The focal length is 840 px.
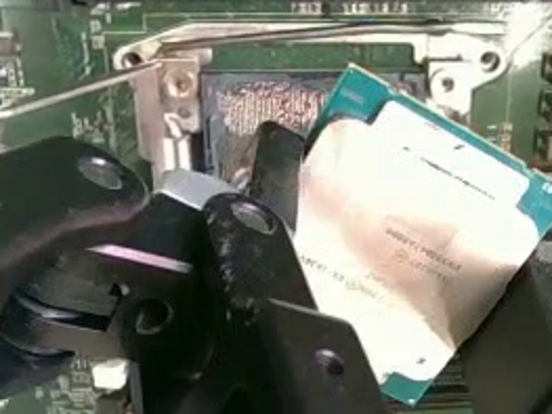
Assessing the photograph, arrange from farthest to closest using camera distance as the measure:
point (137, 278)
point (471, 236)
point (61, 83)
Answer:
point (61, 83) → point (471, 236) → point (137, 278)

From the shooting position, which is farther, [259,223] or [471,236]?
[471,236]

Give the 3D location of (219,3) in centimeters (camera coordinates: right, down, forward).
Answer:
(-1.4, -5.1, 21.8)

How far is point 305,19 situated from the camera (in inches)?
8.64

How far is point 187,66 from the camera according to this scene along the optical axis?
220 millimetres

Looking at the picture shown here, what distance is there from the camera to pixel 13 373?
10.0 centimetres

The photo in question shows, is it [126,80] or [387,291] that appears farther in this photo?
[126,80]

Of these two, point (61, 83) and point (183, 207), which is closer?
point (183, 207)

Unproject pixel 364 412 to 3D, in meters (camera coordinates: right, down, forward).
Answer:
(0.009, 0.021, 0.083)

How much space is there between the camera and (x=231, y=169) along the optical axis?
23.2 cm

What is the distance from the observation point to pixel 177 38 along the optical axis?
221 millimetres

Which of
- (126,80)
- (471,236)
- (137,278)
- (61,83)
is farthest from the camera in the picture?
(61,83)

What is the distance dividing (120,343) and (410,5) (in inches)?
5.54

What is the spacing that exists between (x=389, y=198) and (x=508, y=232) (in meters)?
0.022

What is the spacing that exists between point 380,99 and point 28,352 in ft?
0.224

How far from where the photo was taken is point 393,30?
8.66 inches

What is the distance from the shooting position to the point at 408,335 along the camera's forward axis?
15.3cm

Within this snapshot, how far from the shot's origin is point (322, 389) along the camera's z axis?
0.275 ft

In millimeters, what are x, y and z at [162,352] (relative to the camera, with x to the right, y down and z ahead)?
(-15, 20, 112)

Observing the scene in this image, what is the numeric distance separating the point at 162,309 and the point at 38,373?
0.019 metres

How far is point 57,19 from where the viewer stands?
222mm
